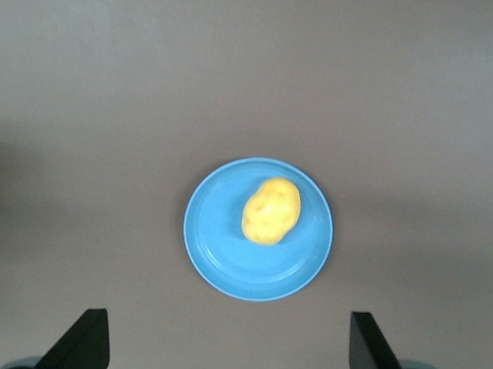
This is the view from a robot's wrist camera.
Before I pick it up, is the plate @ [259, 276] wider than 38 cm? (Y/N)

N

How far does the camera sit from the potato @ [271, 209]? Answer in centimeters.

51.3 cm

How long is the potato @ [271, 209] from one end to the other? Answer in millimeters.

92 mm

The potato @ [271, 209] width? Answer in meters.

0.065 m

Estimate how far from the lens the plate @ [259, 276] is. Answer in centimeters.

57.0 cm

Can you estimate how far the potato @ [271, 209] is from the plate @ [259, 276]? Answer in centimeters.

11.5 cm

